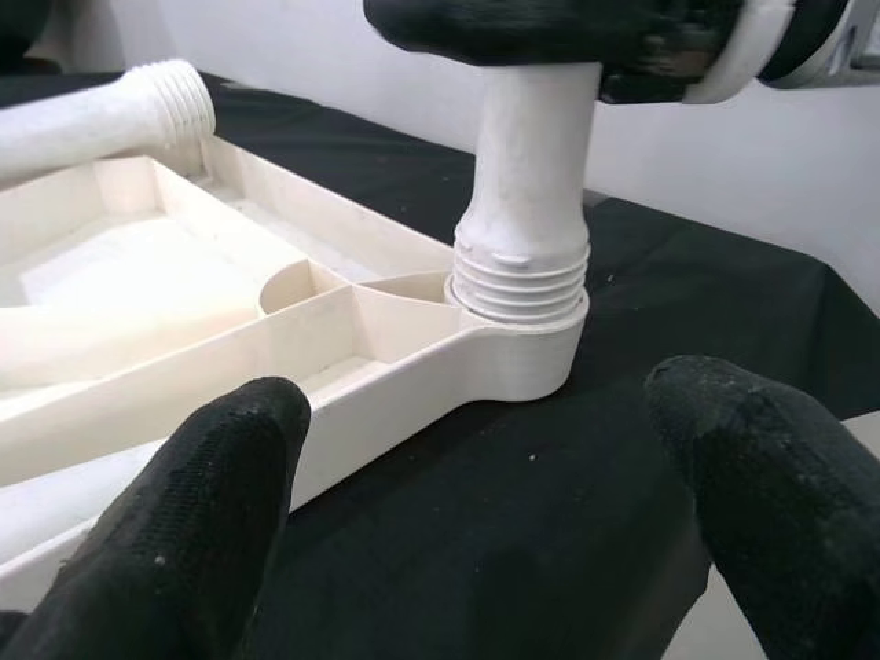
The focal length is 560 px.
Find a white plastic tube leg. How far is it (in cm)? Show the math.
Position in the image: (160, 106)
Edges: (94, 88), (109, 154)
Span in pixels = √((109 − 94)² + (154 − 88)²) = 68 px
Real span ≈ 4.1 cm
Distance from the camera = focal length × real span / span in pixels = 560 × 4.1 / 68 = 33.8 cm
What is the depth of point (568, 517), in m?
0.199
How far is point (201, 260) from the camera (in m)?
0.336
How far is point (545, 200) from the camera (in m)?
0.199
